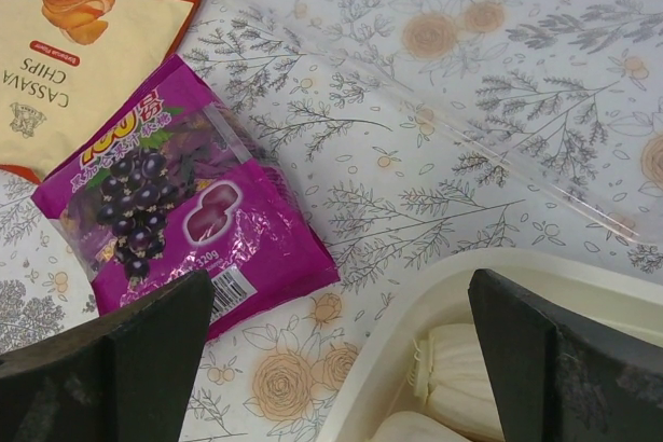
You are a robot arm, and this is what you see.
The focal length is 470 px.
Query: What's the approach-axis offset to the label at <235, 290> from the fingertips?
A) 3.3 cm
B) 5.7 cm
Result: B) 5.7 cm
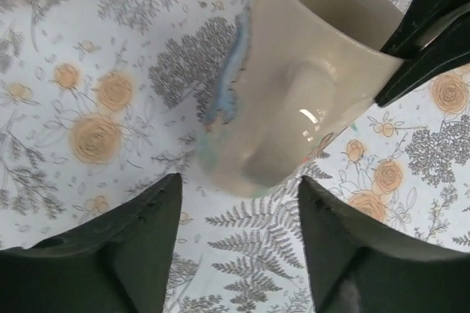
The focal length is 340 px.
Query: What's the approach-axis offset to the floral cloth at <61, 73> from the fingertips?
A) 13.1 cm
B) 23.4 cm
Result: A) 13.1 cm
